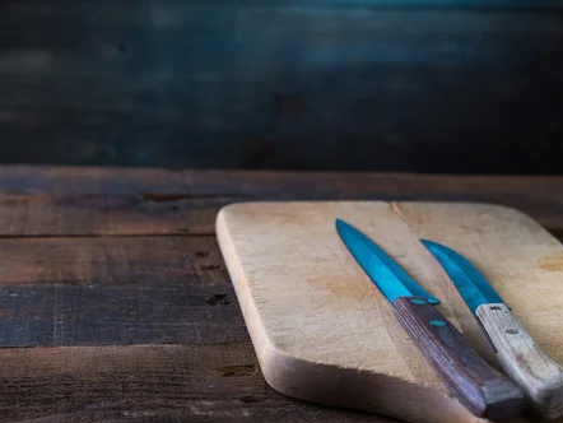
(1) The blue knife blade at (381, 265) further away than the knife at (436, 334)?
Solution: Yes.
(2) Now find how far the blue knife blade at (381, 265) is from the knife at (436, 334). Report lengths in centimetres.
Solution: Roughly 13.3cm.
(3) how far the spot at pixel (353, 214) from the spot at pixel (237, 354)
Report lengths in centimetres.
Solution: Roughly 23.5cm.
